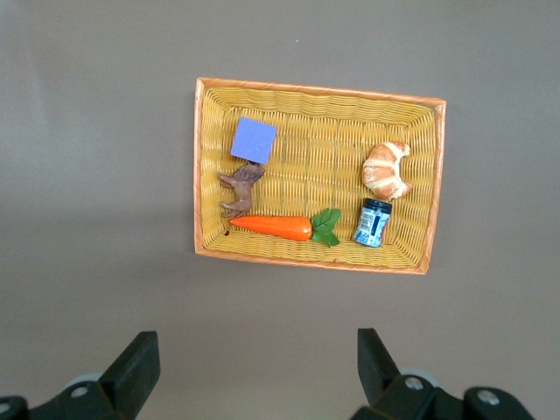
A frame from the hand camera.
The croissant, relative to the gripper: left side or right side?
right
The purple cube, relative to the gripper: left side or right side?
left
The carrot at <296, 227>, relative to the gripper: left side or right side?
right
how far ahead along the gripper direction is the croissant
I need it in cm. Round it. Digits only.
40
